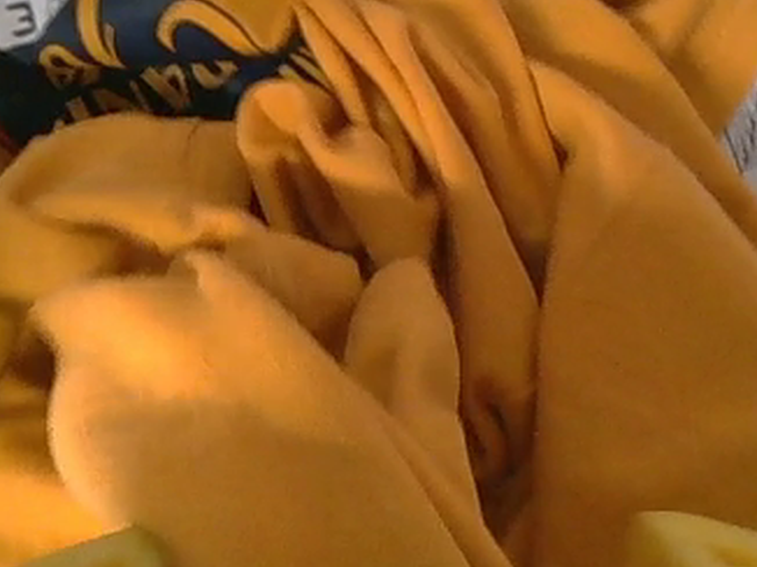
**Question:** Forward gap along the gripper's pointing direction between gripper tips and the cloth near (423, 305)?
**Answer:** Roughly 67 mm ahead of the tips.

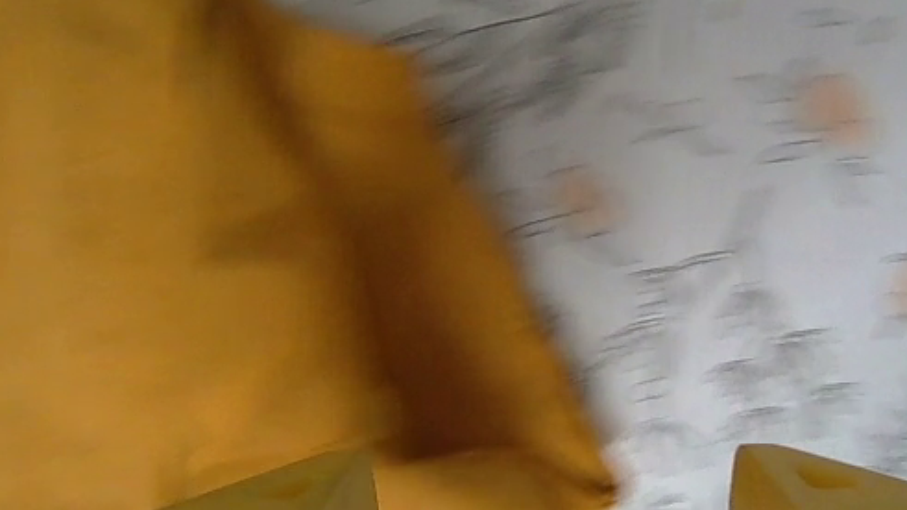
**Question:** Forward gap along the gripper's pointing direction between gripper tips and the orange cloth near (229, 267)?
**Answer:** Roughly 56 mm ahead of the tips.

